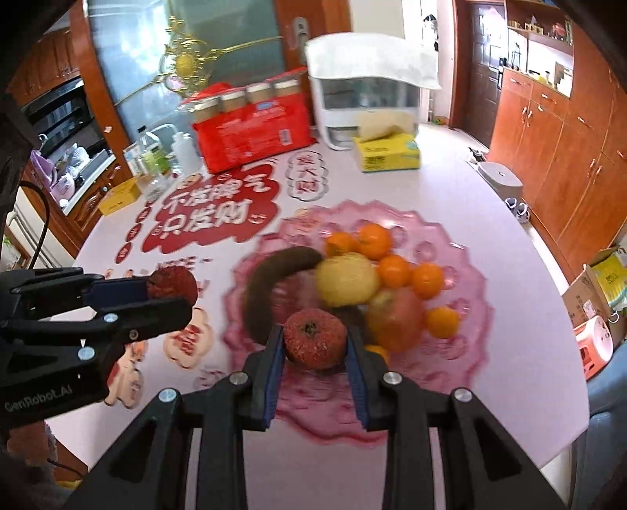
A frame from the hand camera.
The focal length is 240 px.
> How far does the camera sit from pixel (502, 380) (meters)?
0.199 meters
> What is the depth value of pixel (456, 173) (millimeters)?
443 millimeters
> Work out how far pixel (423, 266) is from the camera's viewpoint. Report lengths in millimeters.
239 millimeters
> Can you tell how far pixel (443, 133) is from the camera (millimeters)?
2209 millimeters
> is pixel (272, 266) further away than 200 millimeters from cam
Yes
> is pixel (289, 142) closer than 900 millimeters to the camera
Yes
